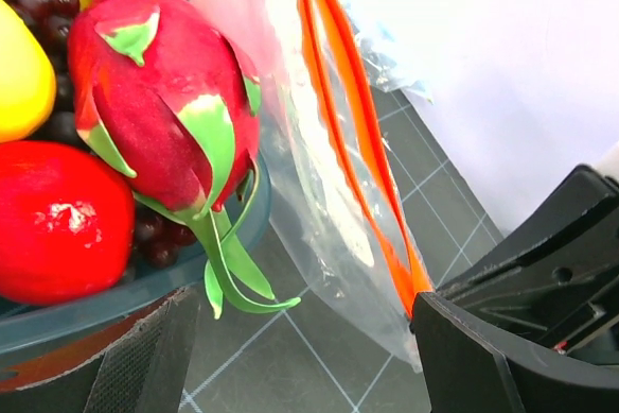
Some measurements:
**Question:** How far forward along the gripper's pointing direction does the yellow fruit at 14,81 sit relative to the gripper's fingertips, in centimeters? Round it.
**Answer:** 8cm along the approach axis.

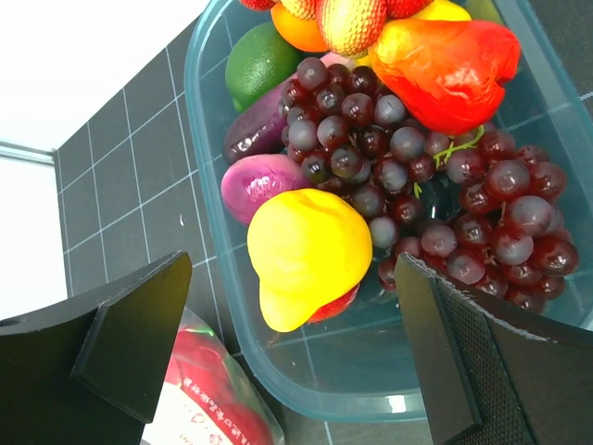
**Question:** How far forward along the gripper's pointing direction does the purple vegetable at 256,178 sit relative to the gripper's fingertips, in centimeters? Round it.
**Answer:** 11cm along the approach axis.

